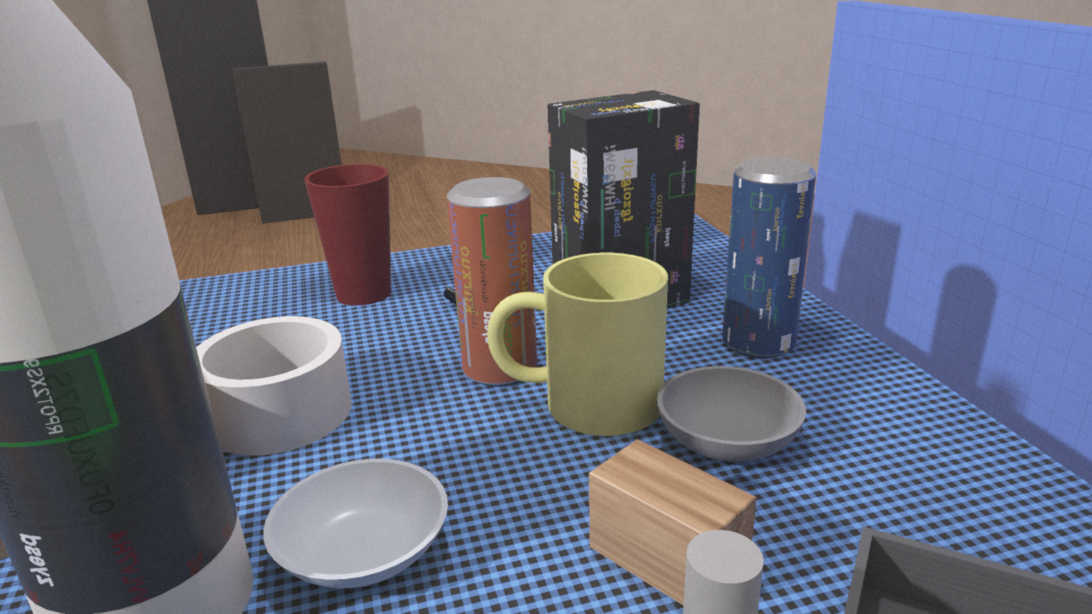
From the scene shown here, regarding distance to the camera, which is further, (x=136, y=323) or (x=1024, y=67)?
(x=1024, y=67)

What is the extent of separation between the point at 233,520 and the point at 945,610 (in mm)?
321

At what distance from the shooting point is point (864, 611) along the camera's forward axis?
1.159ft

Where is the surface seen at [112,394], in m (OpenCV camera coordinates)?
(-0.157, 0.032, 0.288)

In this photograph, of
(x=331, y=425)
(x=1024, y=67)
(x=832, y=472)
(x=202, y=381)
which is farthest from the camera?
(x=1024, y=67)

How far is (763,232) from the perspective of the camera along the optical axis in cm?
52.3

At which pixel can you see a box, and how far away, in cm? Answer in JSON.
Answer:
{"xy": [626, 180], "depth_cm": 58.0}

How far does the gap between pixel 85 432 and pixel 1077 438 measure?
2.192ft

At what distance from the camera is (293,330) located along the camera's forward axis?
0.54m

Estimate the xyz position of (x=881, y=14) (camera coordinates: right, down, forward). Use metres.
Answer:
(0.319, -0.278, 0.756)

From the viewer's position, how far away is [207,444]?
336 mm

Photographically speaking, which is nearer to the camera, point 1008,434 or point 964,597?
point 964,597

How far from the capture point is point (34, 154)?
0.820 ft

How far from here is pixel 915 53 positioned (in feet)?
2.36

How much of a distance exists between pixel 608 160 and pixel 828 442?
24.2cm

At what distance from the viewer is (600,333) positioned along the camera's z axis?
17.98 inches

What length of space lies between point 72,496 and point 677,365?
0.38 metres

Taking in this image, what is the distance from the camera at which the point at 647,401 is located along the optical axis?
1.592 feet

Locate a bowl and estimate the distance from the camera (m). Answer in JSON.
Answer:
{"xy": [356, 522], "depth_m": 0.416}
